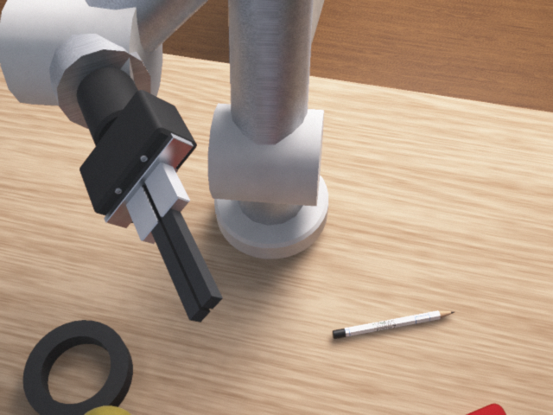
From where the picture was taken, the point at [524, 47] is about 2.05m away.
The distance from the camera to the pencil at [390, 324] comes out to 0.74m.
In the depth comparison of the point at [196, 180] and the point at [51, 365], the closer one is the point at [51, 365].
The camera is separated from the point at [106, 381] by 0.70m.
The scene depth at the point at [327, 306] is 0.77m.
